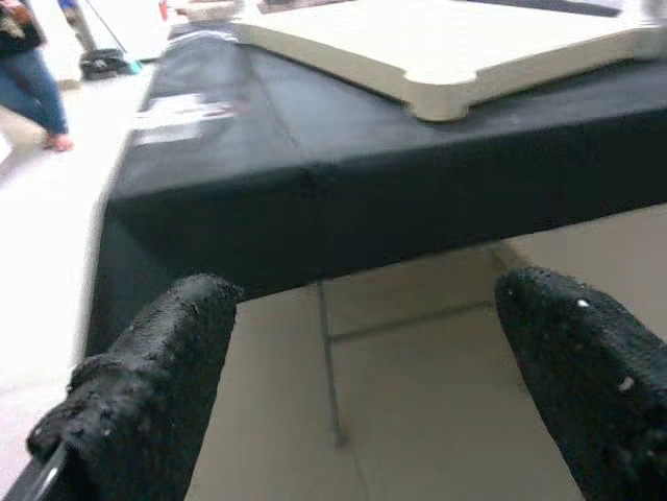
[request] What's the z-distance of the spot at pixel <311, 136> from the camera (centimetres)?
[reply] 39.1 centimetres
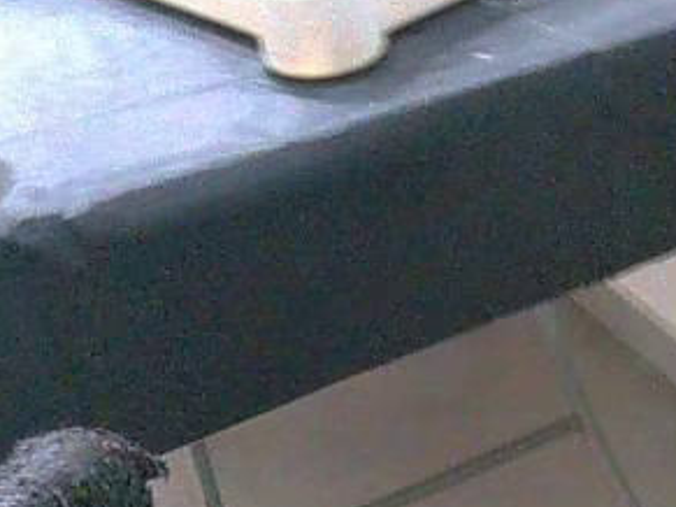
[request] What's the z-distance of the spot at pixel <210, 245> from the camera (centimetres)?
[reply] 35.6 centimetres
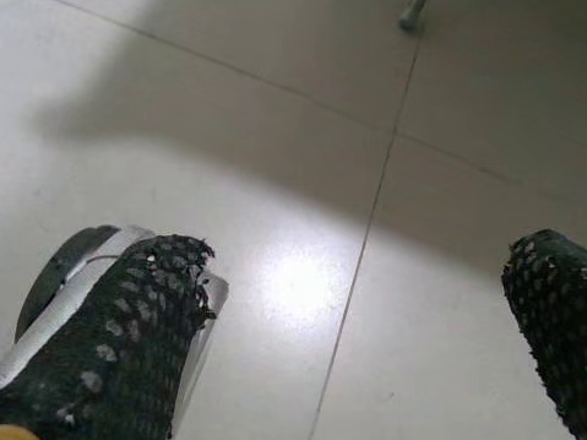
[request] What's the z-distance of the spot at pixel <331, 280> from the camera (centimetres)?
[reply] 60.0 centimetres
